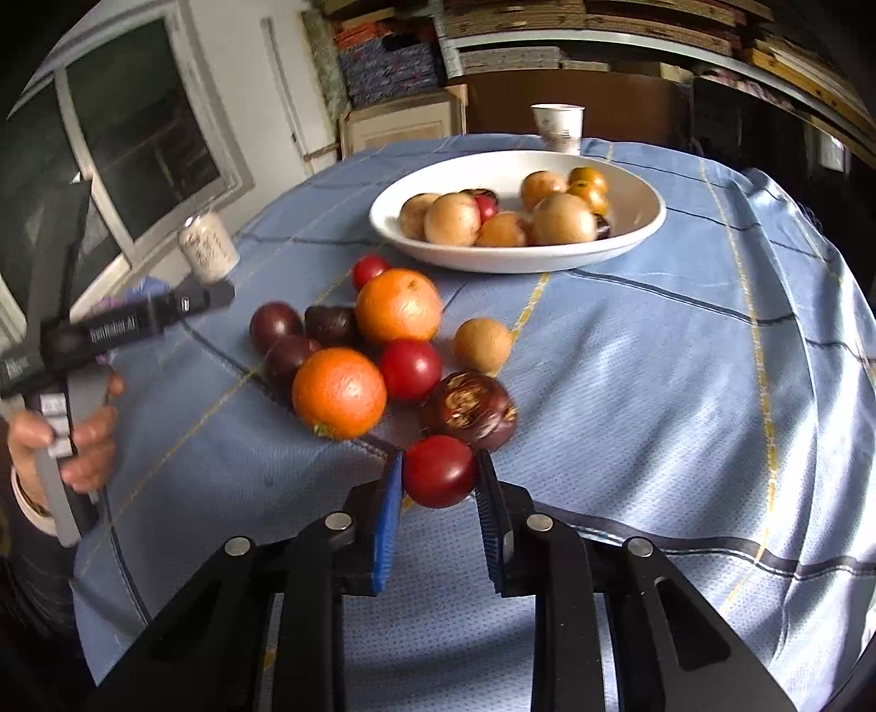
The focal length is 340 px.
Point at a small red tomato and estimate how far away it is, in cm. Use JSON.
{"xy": [438, 480], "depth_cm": 10.9}
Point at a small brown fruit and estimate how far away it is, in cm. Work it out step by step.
Position in the image: (482, 345)
Edge pixels: (453, 338), (510, 352)
Apparent size = sqrt((510 - 453)**2 + (352 - 338)**2) = 59 px
Real size ~ 3.0 cm
Distance = focal length * real size / apparent size = 340 * 3.0 / 59 = 17.3 cm
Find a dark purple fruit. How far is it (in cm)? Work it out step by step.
Position in the image: (470, 411)
Edge pixels: (428, 395), (515, 420)
Apparent size = sqrt((515 - 428)**2 + (420 - 395)**2) = 91 px
Real size ~ 4.0 cm
Distance = focal length * real size / apparent size = 340 * 4.0 / 91 = 14.9 cm
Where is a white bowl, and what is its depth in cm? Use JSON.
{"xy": [548, 263], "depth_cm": 18.9}
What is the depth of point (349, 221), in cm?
36.0
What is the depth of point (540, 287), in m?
0.21
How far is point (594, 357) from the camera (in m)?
0.17
